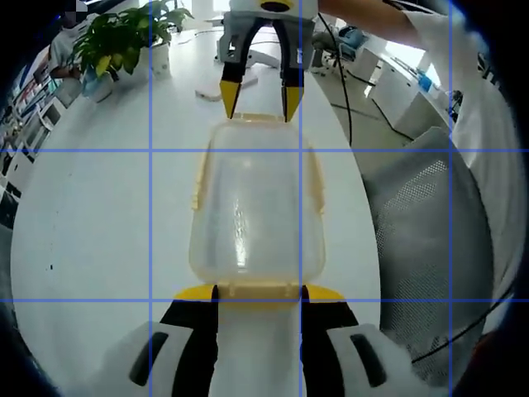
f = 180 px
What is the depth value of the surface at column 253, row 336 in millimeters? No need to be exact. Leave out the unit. 154
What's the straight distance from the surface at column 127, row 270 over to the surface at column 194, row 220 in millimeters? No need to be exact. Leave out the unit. 119
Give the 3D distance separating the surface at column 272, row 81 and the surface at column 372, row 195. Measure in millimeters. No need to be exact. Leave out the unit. 357
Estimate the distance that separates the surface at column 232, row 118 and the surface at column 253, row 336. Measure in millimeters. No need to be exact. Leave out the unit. 251
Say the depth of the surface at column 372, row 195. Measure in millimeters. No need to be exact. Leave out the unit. 251
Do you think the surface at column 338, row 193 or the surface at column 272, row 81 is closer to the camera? surface at column 338, row 193
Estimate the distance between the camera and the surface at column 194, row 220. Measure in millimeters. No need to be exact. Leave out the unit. 194
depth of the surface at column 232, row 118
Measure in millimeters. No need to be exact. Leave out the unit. 186
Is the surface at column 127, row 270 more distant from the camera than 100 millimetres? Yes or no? Yes
